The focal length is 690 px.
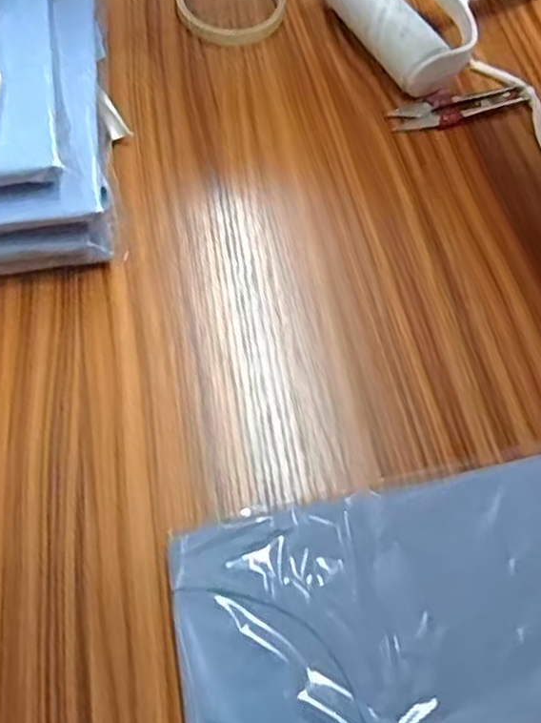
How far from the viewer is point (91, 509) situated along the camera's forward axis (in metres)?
0.36

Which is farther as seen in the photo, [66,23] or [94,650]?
[66,23]

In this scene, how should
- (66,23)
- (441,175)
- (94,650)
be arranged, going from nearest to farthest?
(94,650) < (66,23) < (441,175)

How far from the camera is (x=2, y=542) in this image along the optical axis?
1.158ft

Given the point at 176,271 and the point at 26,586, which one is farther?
the point at 176,271

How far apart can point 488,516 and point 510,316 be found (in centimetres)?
11.7

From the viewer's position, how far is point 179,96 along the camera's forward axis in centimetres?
45.1

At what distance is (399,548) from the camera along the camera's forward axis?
34.0 centimetres

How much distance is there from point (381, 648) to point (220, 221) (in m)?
0.23

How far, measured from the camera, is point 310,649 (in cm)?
32.2

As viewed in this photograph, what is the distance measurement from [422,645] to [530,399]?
0.13m

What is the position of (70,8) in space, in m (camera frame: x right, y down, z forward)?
(-0.126, -0.220, 0.387)

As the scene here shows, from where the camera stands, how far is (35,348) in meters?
0.38

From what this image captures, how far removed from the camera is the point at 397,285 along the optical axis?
1.331ft

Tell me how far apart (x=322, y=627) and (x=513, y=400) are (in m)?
0.15

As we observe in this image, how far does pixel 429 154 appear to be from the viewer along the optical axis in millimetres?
439

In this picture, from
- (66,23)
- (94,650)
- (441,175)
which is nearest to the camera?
(94,650)

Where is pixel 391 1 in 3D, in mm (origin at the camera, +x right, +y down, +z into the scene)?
(85, -250, 433)

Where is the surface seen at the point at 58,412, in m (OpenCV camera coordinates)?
(-0.110, 0.021, 0.373)

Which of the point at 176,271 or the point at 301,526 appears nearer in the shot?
the point at 301,526

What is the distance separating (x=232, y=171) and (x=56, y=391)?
17.2cm

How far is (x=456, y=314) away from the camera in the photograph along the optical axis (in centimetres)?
40.0

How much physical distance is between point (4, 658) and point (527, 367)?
286 mm
